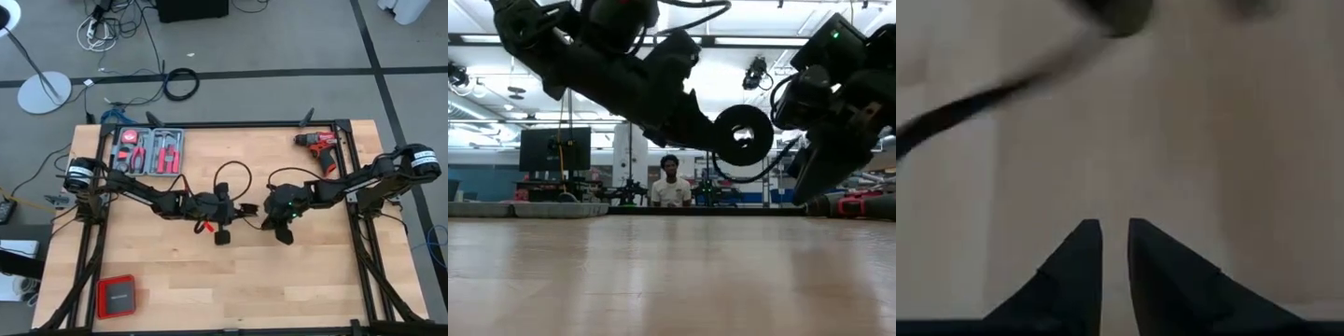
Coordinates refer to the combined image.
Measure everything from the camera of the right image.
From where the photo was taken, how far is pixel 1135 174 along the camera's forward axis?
0.147m

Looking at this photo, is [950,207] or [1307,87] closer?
[1307,87]

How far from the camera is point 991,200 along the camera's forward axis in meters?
0.159

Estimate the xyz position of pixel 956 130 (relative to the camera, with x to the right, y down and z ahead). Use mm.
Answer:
(-73, -17, 176)

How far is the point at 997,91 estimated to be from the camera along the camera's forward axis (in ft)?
0.581

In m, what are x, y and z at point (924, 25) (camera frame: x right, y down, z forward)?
(-0.103, -0.075, 0.205)

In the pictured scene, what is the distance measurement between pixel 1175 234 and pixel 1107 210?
0.081ft

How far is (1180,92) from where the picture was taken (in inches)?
6.05

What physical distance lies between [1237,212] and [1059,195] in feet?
0.203

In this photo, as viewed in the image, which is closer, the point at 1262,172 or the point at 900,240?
the point at 1262,172

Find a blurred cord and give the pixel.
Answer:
(921, 139)

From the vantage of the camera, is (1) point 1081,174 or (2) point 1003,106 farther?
(2) point 1003,106

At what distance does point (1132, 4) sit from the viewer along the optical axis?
174 millimetres

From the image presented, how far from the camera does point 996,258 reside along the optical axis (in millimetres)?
150

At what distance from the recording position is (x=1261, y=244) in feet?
0.425

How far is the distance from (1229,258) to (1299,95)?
0.059 metres

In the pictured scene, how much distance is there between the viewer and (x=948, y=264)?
15.4 cm

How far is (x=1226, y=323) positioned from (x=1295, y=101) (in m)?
0.103
